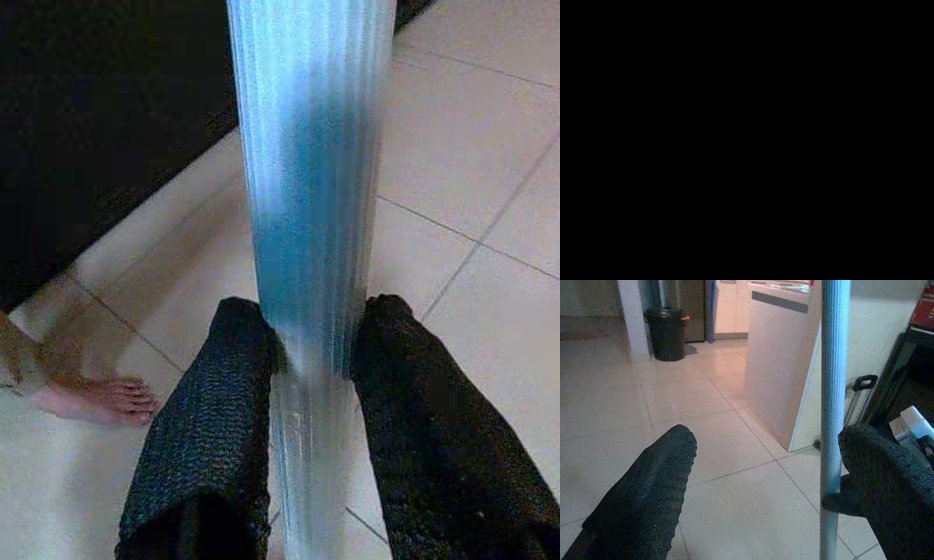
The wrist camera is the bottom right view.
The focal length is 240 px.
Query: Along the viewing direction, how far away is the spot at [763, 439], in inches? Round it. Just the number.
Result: 49
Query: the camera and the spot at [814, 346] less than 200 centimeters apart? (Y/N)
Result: Y
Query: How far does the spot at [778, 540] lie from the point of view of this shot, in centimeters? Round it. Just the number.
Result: 85
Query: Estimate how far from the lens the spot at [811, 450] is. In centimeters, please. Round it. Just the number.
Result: 122
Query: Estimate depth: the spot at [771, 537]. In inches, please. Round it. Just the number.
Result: 34
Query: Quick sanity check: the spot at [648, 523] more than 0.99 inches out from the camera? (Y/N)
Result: Y
